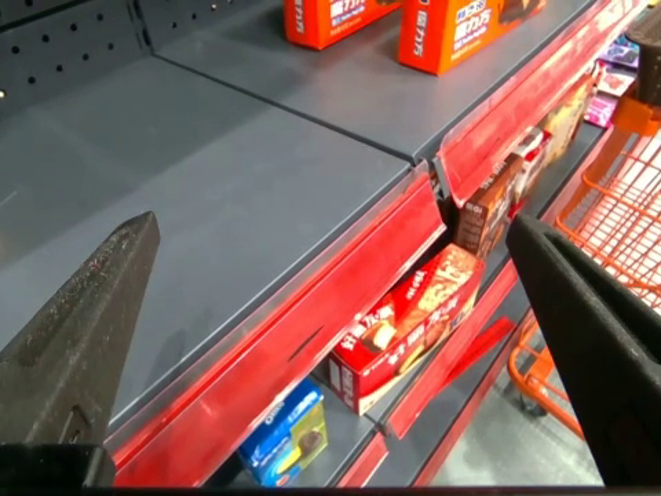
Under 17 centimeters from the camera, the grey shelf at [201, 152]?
no
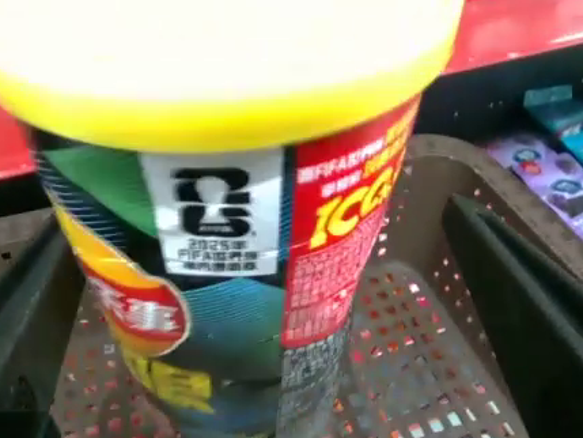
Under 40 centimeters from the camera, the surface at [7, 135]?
yes
